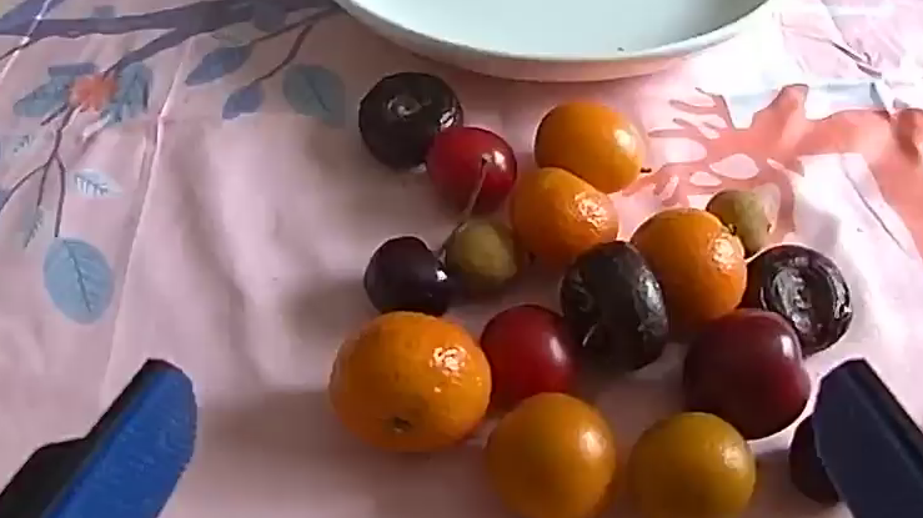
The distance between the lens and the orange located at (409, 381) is 196 mm.
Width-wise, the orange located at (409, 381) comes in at 44 mm.
